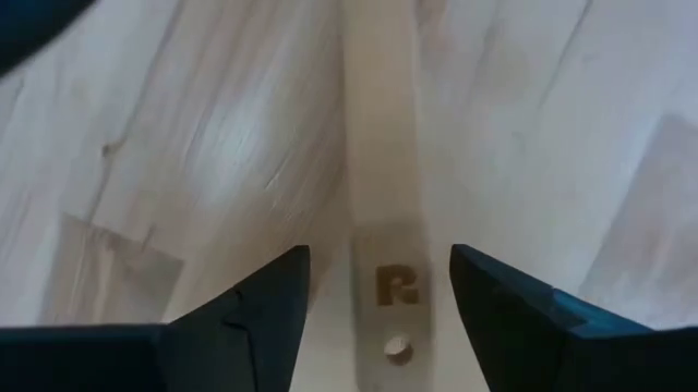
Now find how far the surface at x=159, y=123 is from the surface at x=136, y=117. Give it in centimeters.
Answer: 0.7
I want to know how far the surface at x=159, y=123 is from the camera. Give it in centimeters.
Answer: 11.1
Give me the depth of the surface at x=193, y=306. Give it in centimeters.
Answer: 11.7
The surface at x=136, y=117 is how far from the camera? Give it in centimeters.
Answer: 11.1
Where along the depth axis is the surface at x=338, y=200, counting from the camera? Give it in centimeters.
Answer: 11.9
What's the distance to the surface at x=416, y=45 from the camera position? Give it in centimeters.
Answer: 11.6
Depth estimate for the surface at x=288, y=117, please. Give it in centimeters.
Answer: 11.5
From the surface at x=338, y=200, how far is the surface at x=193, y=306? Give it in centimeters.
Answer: 6.0
